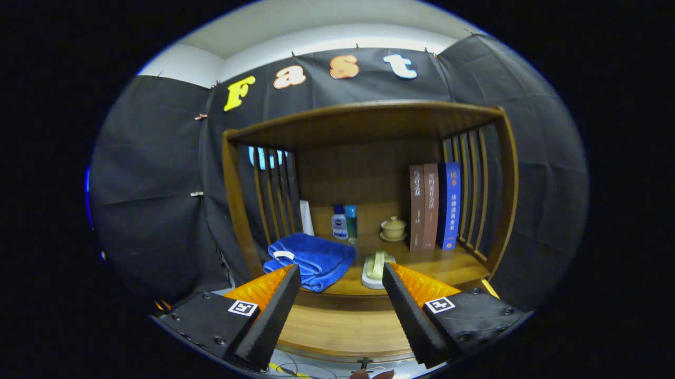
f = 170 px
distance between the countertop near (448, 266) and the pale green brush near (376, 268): 185 millimetres.
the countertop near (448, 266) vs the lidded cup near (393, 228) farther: The lidded cup.
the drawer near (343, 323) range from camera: 281 millimetres.
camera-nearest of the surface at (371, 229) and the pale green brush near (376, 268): The pale green brush near (376, 268).
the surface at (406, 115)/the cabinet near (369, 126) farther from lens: The cabinet near (369, 126).
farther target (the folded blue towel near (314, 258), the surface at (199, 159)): The surface at (199, 159).
